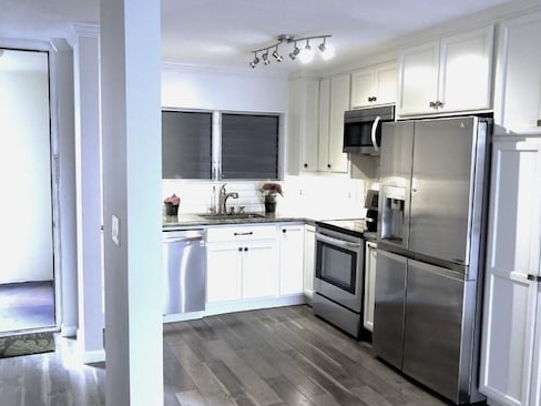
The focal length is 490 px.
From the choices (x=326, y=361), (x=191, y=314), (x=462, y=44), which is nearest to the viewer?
(x=462, y=44)

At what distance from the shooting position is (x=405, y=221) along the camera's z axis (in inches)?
135

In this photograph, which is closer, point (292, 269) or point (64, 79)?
point (64, 79)

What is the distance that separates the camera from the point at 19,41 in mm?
3927

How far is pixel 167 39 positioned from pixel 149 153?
230cm

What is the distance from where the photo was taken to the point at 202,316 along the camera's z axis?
4740 millimetres

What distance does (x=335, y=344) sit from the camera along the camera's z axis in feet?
13.5

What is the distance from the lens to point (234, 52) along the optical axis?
432 cm

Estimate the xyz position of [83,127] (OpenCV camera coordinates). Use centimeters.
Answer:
(-135, -55, 358)

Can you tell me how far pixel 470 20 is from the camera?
10.1ft

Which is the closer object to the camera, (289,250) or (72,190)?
(72,190)

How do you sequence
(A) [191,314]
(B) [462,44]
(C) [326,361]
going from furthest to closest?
(A) [191,314]
(C) [326,361]
(B) [462,44]

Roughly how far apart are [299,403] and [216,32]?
8.57 ft

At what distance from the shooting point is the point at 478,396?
312 centimetres

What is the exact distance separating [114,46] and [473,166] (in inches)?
82.1

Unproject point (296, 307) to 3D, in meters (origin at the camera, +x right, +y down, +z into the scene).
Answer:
(0.27, 1.08, 5.07)

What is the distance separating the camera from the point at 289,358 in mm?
3798

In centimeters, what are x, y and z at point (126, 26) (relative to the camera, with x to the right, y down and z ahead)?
(-51, -63, 178)

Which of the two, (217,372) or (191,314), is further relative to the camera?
(191,314)

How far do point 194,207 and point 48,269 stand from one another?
6.64 feet

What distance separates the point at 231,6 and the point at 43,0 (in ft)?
3.58

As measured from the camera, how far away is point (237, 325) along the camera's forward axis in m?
4.54

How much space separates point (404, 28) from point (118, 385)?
285 centimetres
